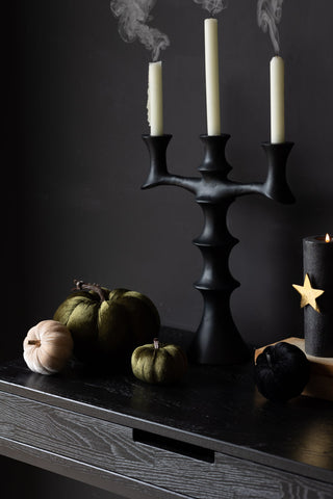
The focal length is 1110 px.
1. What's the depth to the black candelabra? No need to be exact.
That's 6 feet.
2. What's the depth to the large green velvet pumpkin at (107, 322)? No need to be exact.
Approximately 6 feet.
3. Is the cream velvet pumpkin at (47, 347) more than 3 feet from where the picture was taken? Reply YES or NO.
YES
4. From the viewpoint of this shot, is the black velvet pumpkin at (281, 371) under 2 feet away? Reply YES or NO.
NO
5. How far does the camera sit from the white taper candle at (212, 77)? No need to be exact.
I'd say 6 feet.
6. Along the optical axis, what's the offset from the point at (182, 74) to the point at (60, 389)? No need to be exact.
Close to -1 foot.
